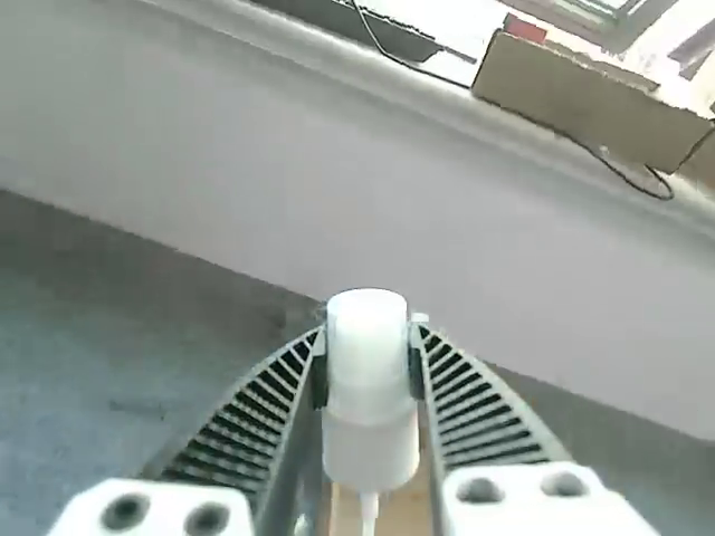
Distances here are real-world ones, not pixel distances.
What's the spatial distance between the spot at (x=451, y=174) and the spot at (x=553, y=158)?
90 millimetres.

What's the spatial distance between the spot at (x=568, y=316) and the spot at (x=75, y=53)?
546 millimetres.

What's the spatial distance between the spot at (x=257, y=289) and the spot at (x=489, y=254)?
253 millimetres.

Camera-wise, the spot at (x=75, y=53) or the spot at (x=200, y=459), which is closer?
The spot at (x=200, y=459).

